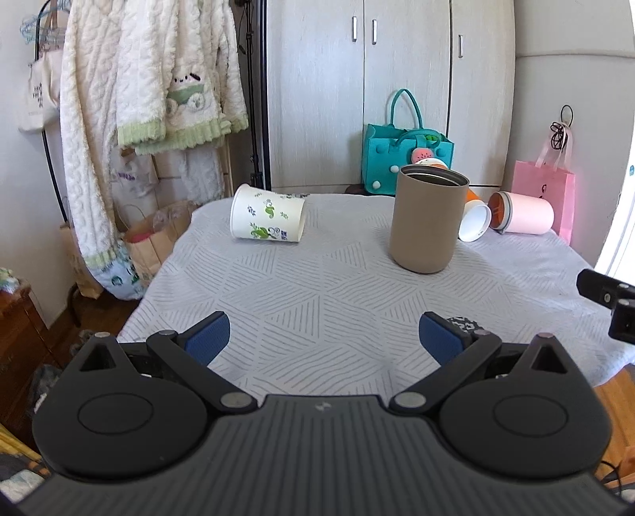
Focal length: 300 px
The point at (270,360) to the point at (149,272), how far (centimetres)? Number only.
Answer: 89.6
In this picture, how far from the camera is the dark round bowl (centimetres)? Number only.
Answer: not found
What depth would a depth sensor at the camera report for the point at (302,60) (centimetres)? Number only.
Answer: 87.2
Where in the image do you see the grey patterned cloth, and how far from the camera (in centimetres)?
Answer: (318,286), 28.9 cm
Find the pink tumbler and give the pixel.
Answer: (522,212)
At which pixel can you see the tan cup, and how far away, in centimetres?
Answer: (428,219), 27.2 cm
